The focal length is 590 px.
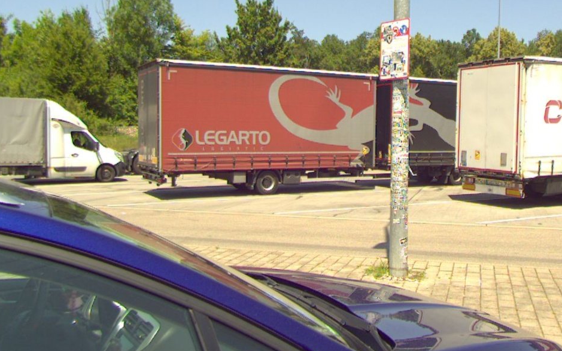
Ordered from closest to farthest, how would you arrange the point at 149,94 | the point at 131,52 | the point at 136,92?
the point at 149,94 < the point at 136,92 < the point at 131,52

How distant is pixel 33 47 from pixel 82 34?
15.9 ft

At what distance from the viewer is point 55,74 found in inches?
1476

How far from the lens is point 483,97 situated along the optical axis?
16389 mm

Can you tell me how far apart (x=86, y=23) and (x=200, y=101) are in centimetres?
3214

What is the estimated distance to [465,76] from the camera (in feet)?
55.9

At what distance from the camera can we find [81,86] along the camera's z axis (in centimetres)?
3767

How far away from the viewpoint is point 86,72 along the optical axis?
37.6 m

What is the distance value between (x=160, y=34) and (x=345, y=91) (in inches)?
966

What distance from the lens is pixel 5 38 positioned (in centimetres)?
4489

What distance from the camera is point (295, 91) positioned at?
63.9ft

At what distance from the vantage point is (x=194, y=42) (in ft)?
143

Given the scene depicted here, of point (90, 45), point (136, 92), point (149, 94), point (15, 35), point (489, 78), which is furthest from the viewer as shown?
point (15, 35)

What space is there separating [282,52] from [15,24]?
20.2 meters

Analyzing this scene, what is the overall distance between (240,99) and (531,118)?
8.68 metres

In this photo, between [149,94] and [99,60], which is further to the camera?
[99,60]

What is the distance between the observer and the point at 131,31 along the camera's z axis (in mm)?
47427

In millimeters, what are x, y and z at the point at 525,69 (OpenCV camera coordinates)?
(6481, -2703, 15142)

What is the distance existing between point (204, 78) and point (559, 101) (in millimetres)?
10408

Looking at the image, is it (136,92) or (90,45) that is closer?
(136,92)

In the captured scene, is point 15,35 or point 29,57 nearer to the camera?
point 29,57

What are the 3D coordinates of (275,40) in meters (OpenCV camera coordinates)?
(-0.34, -9.89, 44.92)

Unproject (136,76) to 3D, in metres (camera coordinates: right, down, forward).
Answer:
(-4.60, -3.07, 19.27)
